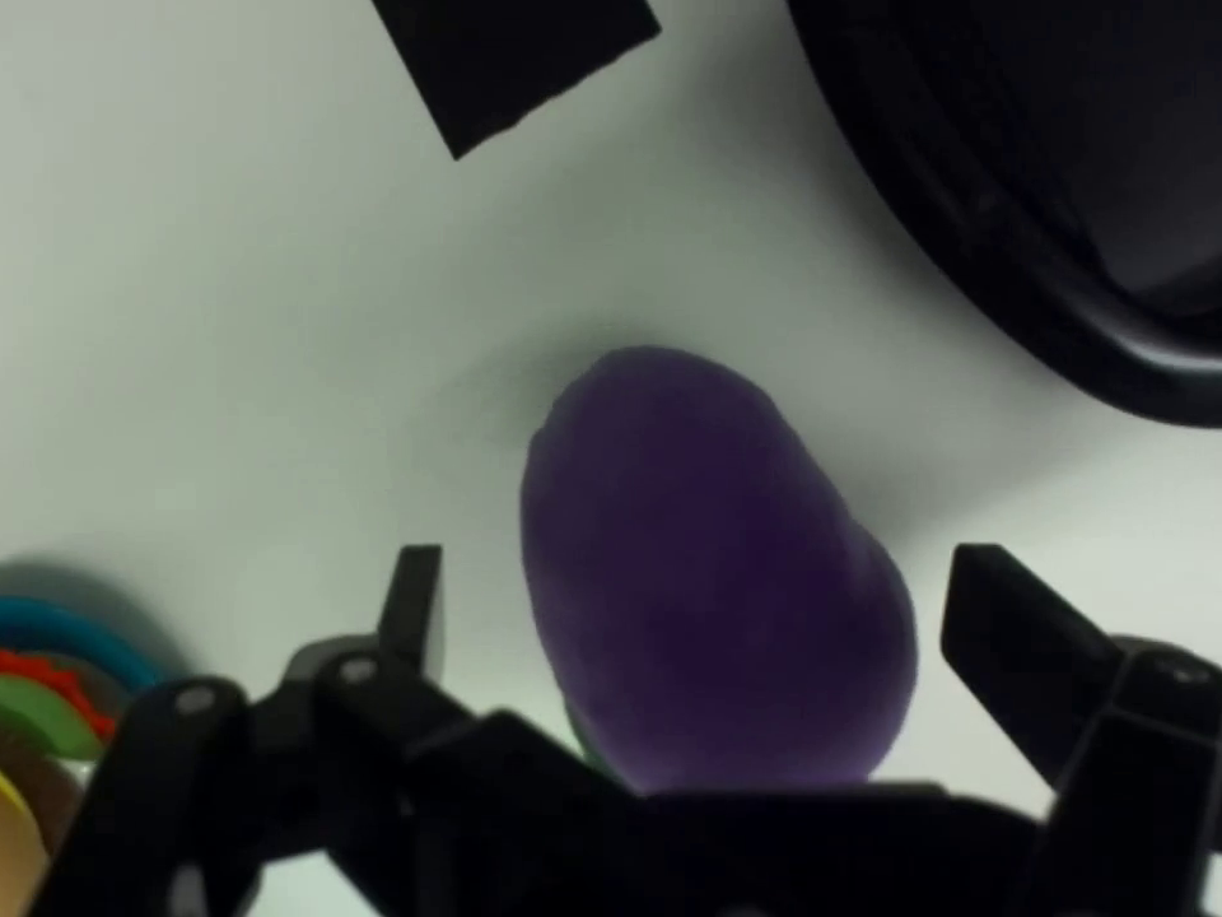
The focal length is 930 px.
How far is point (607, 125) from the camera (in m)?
0.193
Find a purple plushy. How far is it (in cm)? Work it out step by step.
Location: (719, 596)
Endpoints: (527, 579), (887, 556)
Apparent size = sqrt((887 - 527)^2 + (579 - 556)^2) = 361 px
Physical size ≈ 6.1 cm
Depth = focal length * physical size / apparent size = 930 * 6.1 / 361 = 15.7 cm
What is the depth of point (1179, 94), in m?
0.164
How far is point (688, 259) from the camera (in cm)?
19.5
